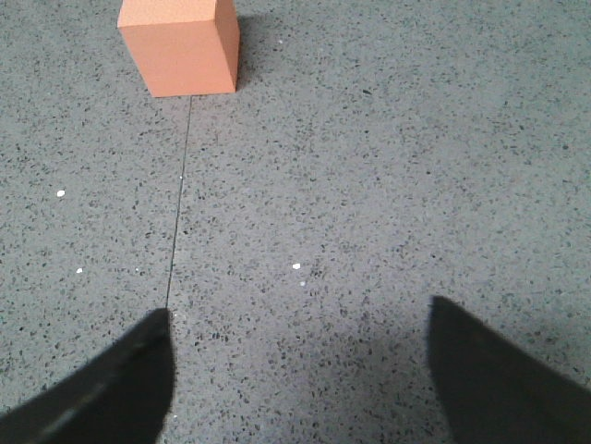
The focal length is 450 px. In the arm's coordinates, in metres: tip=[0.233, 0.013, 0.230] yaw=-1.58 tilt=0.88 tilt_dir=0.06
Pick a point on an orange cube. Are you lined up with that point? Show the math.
Orange cube: pixel (181, 42)
Going straight down, the gripper lands at: (327, 402)
Offset right in the picture ~ -0.078 m
Offset up in the picture ~ 0.203 m
Picture right, in the arm's axes = (cos(yaw), sin(yaw)) = (cos(-1.58), sin(-1.58)) = (-0.009, -1.000)
Picture up, in the arm's axes = (-sin(yaw), cos(yaw)) = (1.000, -0.009)
Move = offset right * picture right + offset up * picture up = -0.078 * (-0.009, -1.000) + 0.203 * (1.000, -0.009) = (0.204, 0.076) m
New position = tip + move = (0.233, 0.013) + (0.204, 0.076) = (0.437, 0.089) m
Distance to move = sqrt(0.204**2 + 0.076**2) = 0.218 m
Lined up (within 0.02 m)? 0.218 >= 0.02, so no
